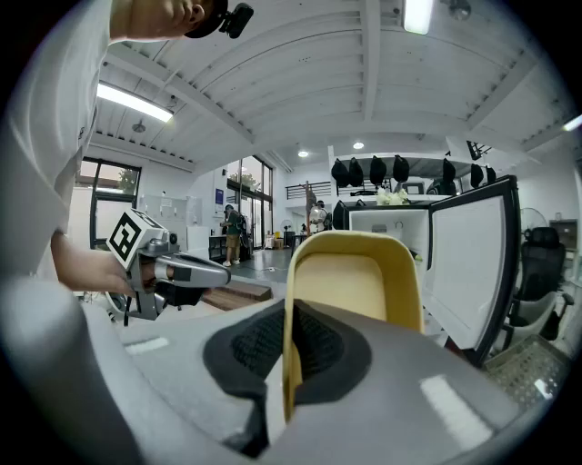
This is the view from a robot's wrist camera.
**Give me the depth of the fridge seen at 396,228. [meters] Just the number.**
0.69

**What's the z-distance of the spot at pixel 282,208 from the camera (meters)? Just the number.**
6.88

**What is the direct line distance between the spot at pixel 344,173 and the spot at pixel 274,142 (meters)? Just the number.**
1.66

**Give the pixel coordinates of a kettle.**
No kettle in view

